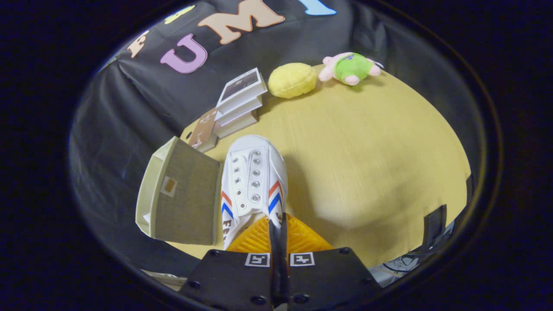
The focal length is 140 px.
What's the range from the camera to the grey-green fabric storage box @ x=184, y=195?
25.1 cm from the camera.
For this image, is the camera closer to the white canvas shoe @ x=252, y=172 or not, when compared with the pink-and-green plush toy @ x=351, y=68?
Yes.
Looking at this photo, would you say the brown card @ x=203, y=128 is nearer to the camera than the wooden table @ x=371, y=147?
No.
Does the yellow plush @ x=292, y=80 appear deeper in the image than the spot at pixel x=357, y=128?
Yes.
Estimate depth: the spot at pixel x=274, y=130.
I'd estimate 38.0 cm.
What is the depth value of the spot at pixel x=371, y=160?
23.1 cm.
